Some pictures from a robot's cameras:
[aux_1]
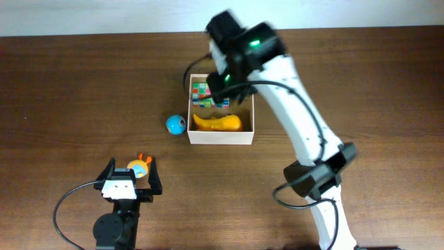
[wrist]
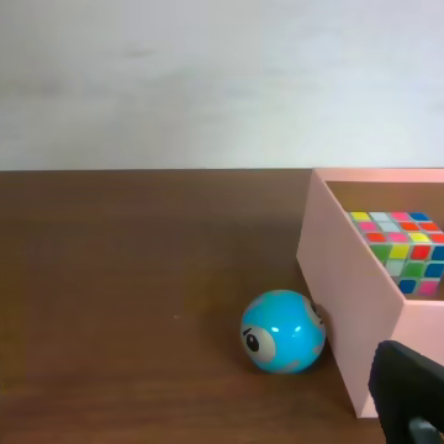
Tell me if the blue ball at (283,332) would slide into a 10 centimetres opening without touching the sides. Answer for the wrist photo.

yes

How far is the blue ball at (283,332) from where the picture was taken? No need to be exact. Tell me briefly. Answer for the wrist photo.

Estimated at 27 centimetres.

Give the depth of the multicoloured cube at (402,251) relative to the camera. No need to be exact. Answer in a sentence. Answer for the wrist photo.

It's roughly 35 centimetres from the lens.

